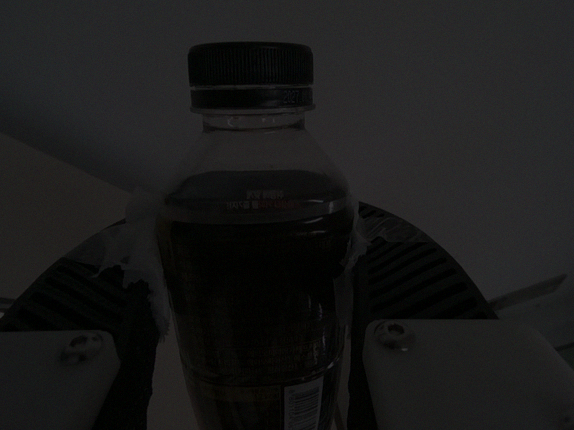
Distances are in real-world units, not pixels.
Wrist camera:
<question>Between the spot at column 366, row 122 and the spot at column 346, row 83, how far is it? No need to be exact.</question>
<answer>Close to 0.08 m.</answer>
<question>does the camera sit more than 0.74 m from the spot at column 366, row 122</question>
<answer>no</answer>
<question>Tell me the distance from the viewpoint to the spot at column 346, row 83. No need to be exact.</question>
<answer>Maybe 0.49 m.</answer>
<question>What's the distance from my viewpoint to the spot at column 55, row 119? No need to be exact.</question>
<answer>It's about 0.48 m away.</answer>
